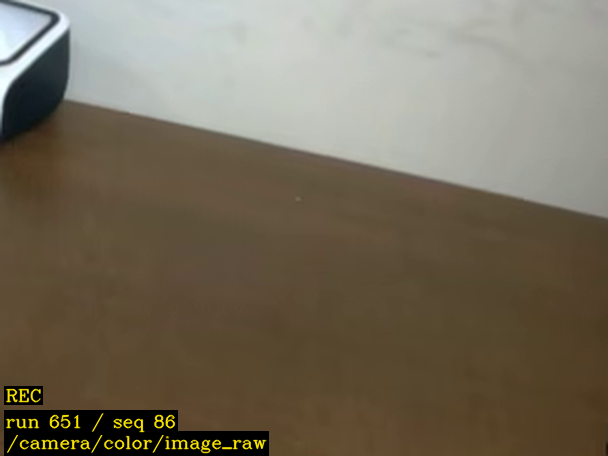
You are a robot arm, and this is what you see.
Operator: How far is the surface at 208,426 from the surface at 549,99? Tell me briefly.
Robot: roughly 44.0cm
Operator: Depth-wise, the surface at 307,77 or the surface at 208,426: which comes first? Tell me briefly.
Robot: I'd say the surface at 208,426.
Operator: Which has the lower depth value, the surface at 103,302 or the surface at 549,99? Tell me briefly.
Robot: The surface at 103,302 is the nearer one.
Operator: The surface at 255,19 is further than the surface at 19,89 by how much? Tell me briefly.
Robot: Depth difference is 8.1cm.
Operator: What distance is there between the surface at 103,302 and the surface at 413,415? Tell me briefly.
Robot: That's roughly 18.5cm.
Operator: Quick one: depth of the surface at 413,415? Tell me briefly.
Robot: The surface at 413,415 sits about 36.0cm away.
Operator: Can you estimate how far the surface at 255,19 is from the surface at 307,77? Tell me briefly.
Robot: I get 6.8cm.
